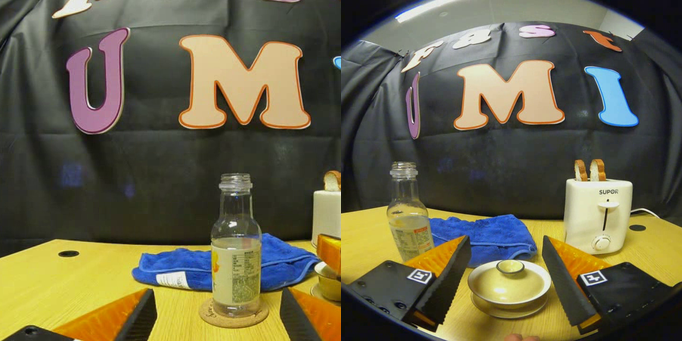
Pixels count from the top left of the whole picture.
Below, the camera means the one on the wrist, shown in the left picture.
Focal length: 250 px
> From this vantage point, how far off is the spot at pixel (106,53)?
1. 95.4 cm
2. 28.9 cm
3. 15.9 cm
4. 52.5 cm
4
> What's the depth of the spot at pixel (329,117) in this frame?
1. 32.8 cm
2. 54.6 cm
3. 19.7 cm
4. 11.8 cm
2
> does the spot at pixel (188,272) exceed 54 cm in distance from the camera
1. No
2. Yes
1
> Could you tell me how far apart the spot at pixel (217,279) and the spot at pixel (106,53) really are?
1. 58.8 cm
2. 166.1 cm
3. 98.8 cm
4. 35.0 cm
1
